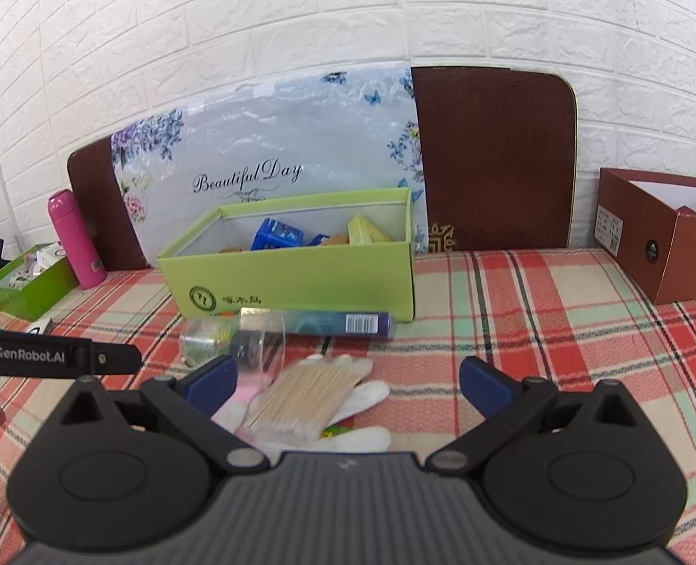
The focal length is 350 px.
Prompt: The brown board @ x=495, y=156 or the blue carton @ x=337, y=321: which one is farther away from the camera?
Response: The brown board is deeper.

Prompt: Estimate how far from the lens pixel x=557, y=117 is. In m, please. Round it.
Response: About 0.34 m from the camera.

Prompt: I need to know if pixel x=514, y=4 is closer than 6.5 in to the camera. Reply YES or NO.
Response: NO

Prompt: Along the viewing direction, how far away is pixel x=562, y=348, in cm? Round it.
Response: Looks like 27 cm.

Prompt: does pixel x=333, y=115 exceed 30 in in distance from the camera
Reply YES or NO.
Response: NO

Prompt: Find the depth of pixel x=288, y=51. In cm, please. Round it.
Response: Somewhere near 38 cm.

